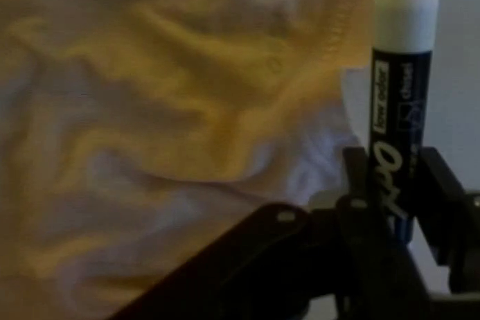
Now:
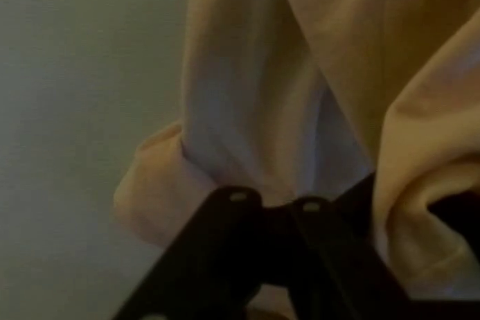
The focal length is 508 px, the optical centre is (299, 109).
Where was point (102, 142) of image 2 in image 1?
out of view
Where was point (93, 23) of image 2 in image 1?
out of view
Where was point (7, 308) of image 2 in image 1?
out of view
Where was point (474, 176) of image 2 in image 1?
moved
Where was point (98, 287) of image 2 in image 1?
out of view
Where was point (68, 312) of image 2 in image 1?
out of view
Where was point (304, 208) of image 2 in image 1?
on the gripper
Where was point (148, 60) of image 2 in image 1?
out of view
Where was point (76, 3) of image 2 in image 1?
out of view
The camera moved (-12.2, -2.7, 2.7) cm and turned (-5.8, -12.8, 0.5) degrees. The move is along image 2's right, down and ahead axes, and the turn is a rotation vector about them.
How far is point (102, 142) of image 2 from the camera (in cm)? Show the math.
Same point in image 1: out of view, so can't triangulate
Depth by eye: about 28.5 cm
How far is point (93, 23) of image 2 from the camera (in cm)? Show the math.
Same point in image 1: out of view, so can't triangulate
Depth by eye: about 25.5 cm
